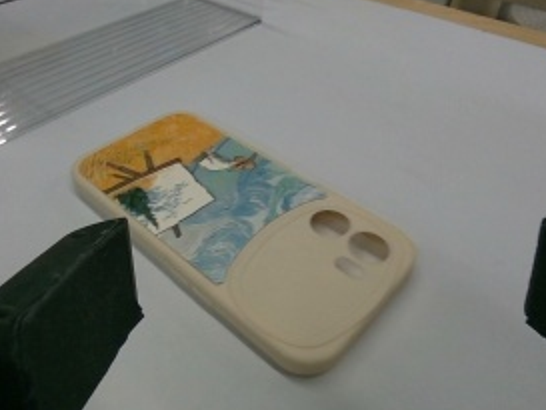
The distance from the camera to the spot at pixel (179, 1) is 38.2 cm.
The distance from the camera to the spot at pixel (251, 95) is 30.1 cm.
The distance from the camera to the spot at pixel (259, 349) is 16.7 cm.
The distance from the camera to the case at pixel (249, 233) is 19.6 cm.
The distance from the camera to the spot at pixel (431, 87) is 31.0 cm.
